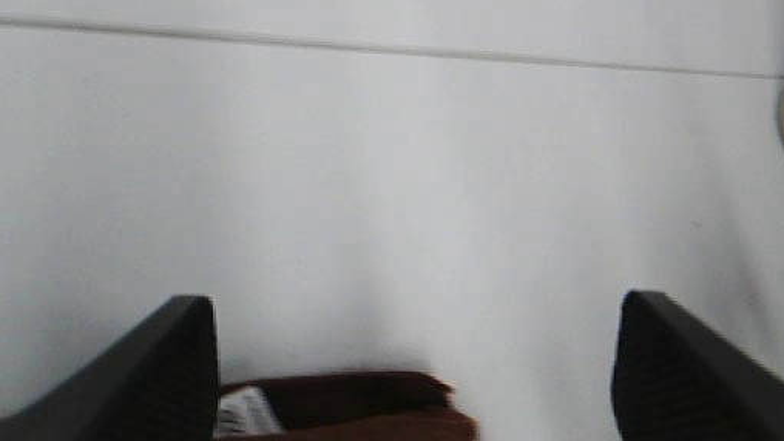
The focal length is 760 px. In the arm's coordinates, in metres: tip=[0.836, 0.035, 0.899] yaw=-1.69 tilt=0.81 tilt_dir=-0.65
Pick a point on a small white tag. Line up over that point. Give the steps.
Small white tag: at (244, 414)
Spot straight below the gripper: (168, 373)
Gap right in the picture ≈ 0.023 m
Gap up in the picture ≈ -0.013 m
Picture right, in the arm's axes = (cos(yaw), sin(yaw)) = (cos(-1.69), sin(-1.69)) = (-0.119, -0.993)
Picture up, in the arm's axes = (-sin(yaw), cos(yaw)) = (0.993, -0.119)
Move = gap right · picture right + gap up · picture up = 0.023 · (-0.119, -0.993) + (-0.013) · (0.993, -0.119) = (-0.016, -0.021) m
Goal = tip + move = (0.836, 0.035) + (-0.016, -0.021) = (0.820, 0.014) m
Length of the move = √((-0.016)² + (-0.021)²) = 0.026 m
Lined up before moving (within 0.02 m)? 0.026 ≥ 0.02, so no
